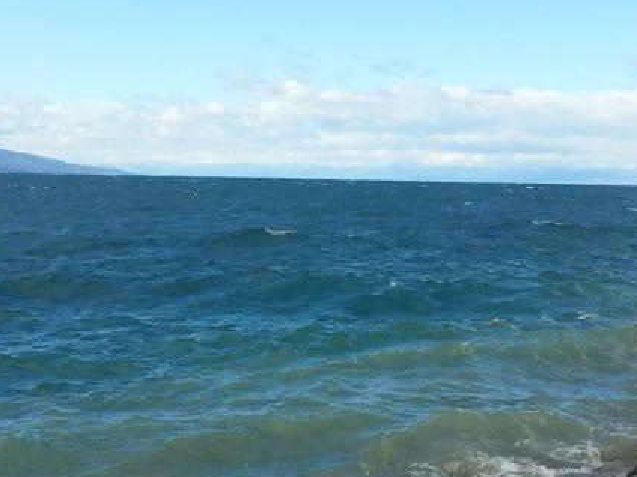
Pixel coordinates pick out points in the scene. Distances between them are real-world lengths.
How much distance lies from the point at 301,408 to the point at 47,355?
4.94 m

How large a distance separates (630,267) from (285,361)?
1729cm

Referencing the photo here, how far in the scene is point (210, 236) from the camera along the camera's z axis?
35.3 metres

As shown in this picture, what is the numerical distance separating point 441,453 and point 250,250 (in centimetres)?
2135

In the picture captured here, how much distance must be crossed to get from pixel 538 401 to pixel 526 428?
135 cm

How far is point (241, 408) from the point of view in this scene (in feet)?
40.2

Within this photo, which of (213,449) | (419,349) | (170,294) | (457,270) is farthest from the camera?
(457,270)

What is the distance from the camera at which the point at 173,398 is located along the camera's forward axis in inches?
505

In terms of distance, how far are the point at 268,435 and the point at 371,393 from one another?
2.35m

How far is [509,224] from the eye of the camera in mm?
48615

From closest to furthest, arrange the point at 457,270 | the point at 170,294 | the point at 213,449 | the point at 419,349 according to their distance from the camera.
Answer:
1. the point at 213,449
2. the point at 419,349
3. the point at 170,294
4. the point at 457,270

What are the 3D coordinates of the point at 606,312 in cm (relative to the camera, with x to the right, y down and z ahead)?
(561, 145, 2038)

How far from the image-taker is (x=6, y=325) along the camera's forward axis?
18.1 m

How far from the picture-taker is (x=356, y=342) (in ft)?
54.6

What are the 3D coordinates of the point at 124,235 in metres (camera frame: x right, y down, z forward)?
(-6.62, -0.07, 35.77)

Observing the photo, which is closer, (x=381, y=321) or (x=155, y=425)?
(x=155, y=425)

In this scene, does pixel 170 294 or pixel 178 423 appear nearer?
pixel 178 423

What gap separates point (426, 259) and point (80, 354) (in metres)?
16.9

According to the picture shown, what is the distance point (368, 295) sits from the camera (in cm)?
2172

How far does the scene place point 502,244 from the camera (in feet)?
123

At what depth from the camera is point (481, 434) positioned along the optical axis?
37.2 feet

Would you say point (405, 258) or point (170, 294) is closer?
point (170, 294)

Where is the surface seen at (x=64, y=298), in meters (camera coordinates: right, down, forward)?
(-5.23, 1.25, 21.49)
